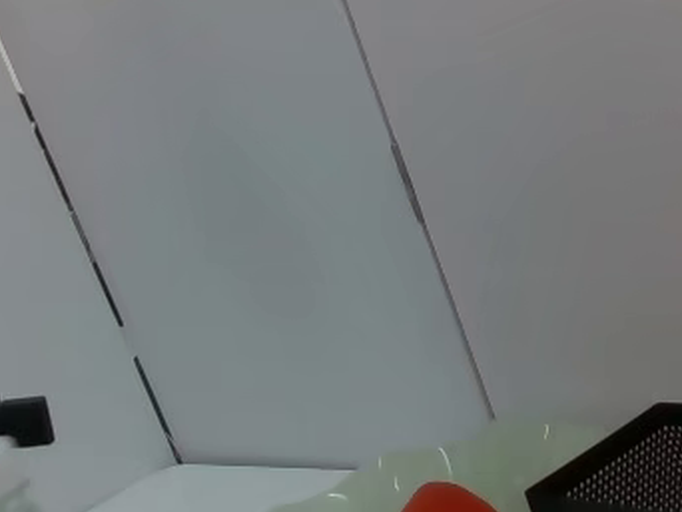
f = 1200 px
- the spot at pixel x=58, y=441 depth estimate: 97.0 cm
- closer one (the spot at pixel x=220, y=120, the spot at pixel x=523, y=58): the spot at pixel x=523, y=58
- the spot at pixel x=649, y=186 range from camera: 55.7 cm
- depth at the spot at pixel x=152, y=10: 80.3 cm
